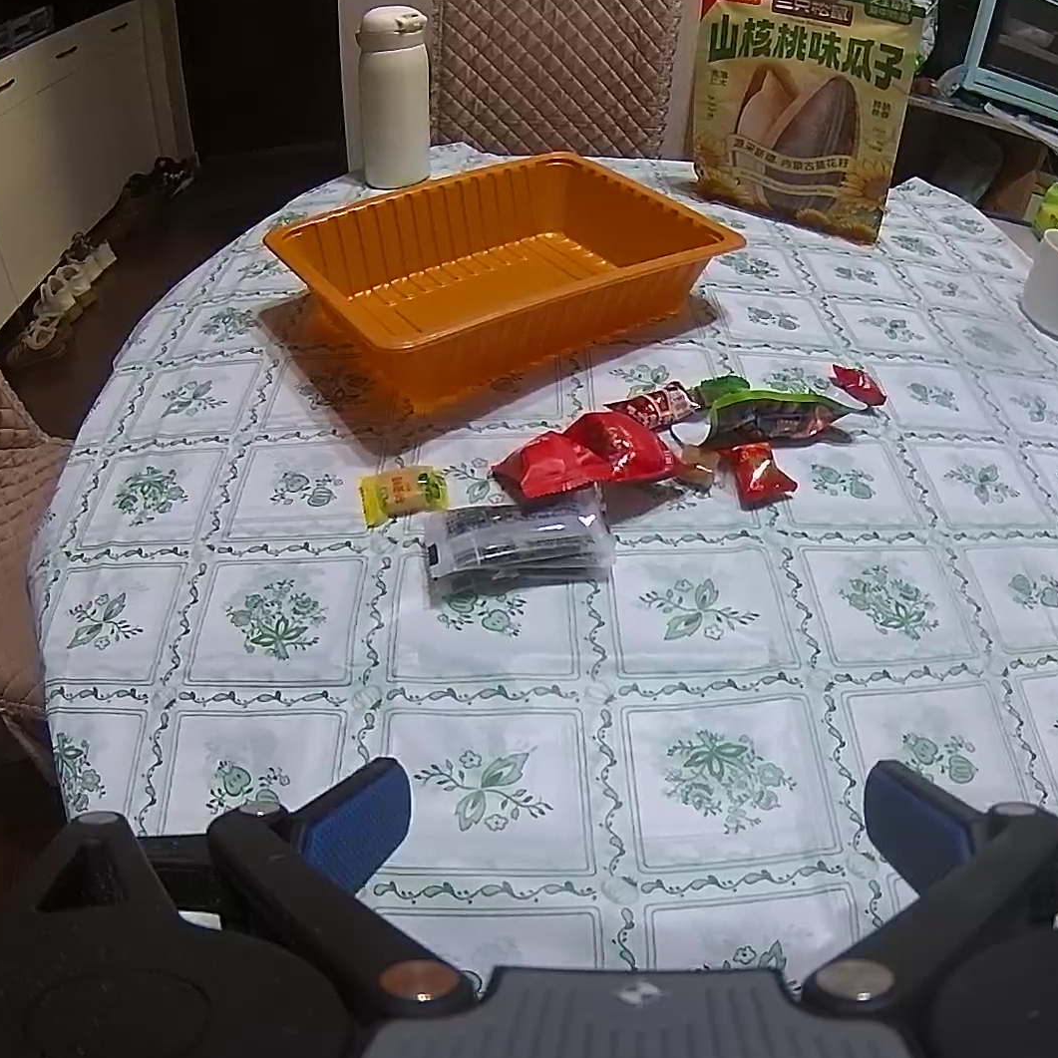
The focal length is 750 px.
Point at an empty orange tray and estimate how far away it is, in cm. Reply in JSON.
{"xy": [417, 245], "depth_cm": 50.3}
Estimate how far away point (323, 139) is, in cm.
247.3
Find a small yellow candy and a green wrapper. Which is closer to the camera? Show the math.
Small yellow candy: pixel (405, 494), depth ≈ 36.3 cm
Green wrapper: pixel (771, 415), depth ≈ 41.0 cm
Compare the depths: 36.3 < 41.0
Closer to the camera: small yellow candy
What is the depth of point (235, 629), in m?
0.314
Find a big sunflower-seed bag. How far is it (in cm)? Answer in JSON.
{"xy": [803, 104], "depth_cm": 53.9}
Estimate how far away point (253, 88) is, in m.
2.243
